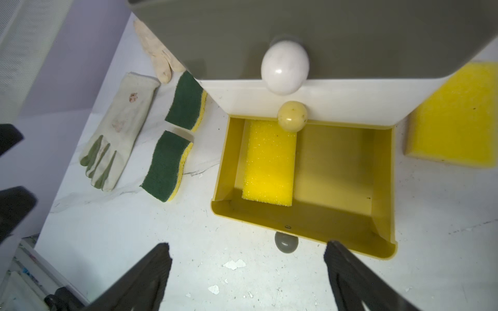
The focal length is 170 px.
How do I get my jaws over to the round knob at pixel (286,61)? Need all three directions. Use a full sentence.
In gripper coordinates, the offset from the fingertips to the round knob at pixel (286,61) is 0.8 inches to the right, 3.4 inches up and 1.8 inches forward.
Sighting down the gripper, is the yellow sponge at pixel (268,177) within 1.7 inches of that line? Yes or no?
no
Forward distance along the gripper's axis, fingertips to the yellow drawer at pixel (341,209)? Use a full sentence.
Counting only the direction the gripper points, the yellow drawer is ahead of the jaw tips by 4.5 inches.
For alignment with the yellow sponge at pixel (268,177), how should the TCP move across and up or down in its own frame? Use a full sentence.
To line the gripper up with the yellow sponge at pixel (268,177) in its own frame, it should move 1.2 inches to the right and 2.1 inches down.
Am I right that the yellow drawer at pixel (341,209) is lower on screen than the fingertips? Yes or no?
No.
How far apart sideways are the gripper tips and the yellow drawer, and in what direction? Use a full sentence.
To line the gripper up with the yellow drawer, it needs to move 4.9 inches to the right.
